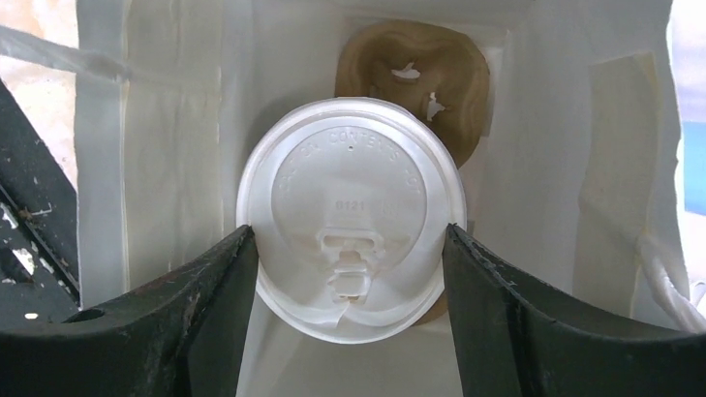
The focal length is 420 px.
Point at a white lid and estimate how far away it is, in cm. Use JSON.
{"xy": [350, 194], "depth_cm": 14.6}
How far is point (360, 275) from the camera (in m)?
0.152
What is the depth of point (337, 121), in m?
0.137
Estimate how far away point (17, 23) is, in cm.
23.0
